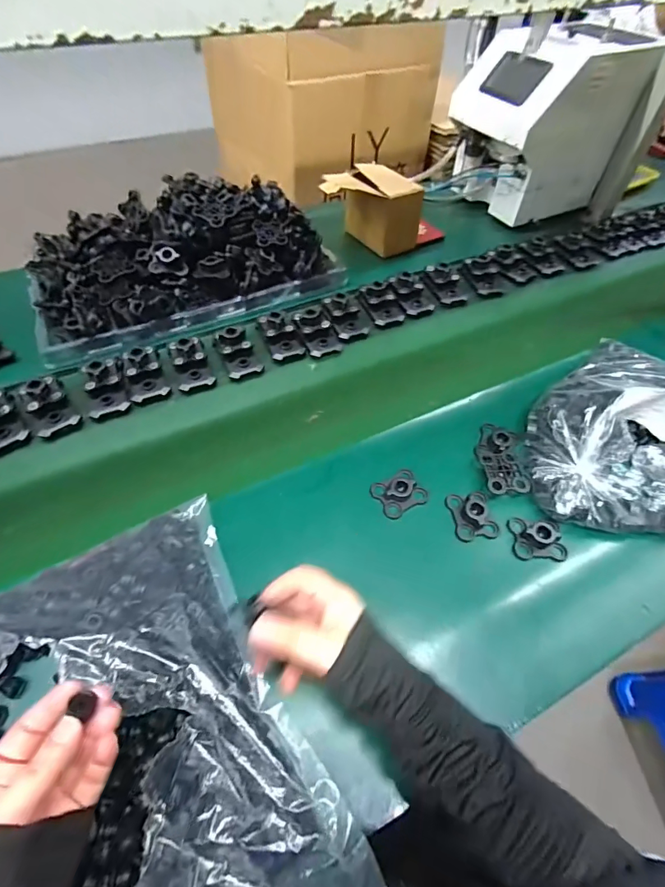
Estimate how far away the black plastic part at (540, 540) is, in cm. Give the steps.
Opposite edges: (511, 549), (567, 549)
Physical size ≈ 6.4 cm
Apparent size = 567 - 511 = 56 px
Focal length ≈ 420 px
Distance = focal length × physical size / apparent size = 420 × 6.4 / 56 = 48.0 cm
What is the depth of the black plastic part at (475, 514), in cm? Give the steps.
Opposite edges: (452, 494), (469, 542)
Physical size ≈ 6.0 cm
Apparent size = √((469 - 452)² + (542 - 494)²) = 51 px
Distance = focal length × physical size / apparent size = 420 × 6.0 / 51 = 49.4 cm
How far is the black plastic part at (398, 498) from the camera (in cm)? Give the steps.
Opposite edges: (383, 514), (425, 490)
Physical size ≈ 5.9 cm
Apparent size = √((425 - 383)² + (514 - 490)²) = 48 px
Distance = focal length × physical size / apparent size = 420 × 5.9 / 48 = 51.6 cm
